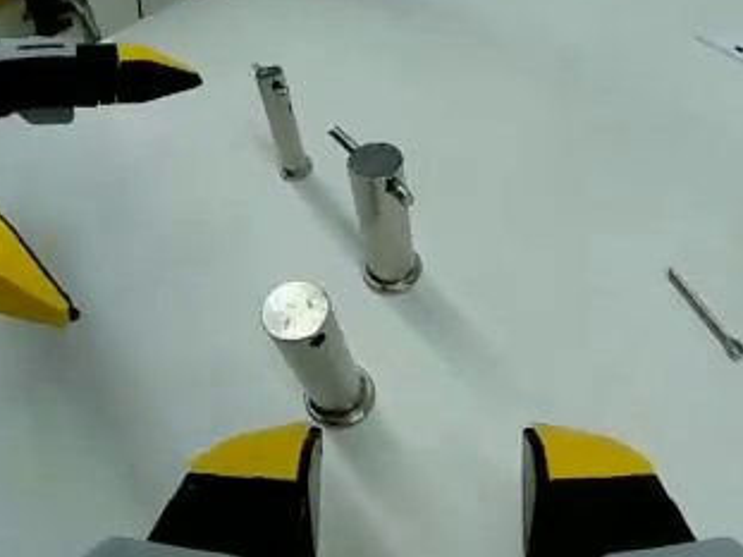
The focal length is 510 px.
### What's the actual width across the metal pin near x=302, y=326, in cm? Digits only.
1.8

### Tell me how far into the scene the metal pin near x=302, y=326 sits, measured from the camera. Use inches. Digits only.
5.2

